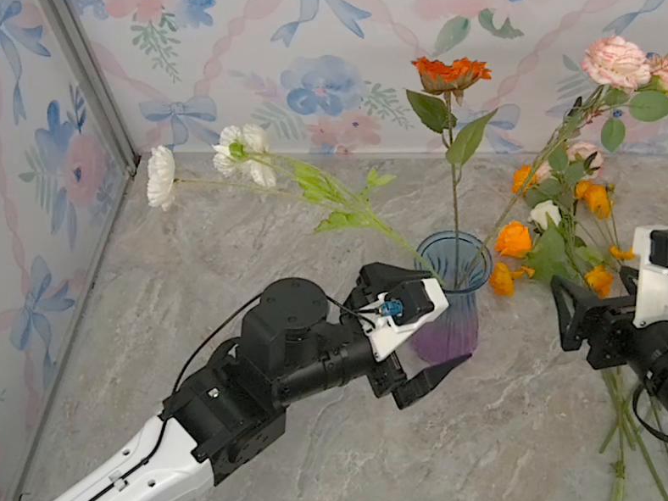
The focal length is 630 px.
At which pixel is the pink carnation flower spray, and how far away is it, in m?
(620, 76), 0.703 m
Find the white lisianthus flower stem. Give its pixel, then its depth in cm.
(246, 163), 70.3 cm
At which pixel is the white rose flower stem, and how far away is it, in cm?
(538, 212), 110.6 cm
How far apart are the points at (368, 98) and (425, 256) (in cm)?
44.0
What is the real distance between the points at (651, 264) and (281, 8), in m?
0.725
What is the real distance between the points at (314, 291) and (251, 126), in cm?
25.2
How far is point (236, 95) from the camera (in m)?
1.157
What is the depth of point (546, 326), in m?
1.008
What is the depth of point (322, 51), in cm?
107.9
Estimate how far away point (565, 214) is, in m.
1.113
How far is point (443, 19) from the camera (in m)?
1.041
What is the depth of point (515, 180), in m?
1.162
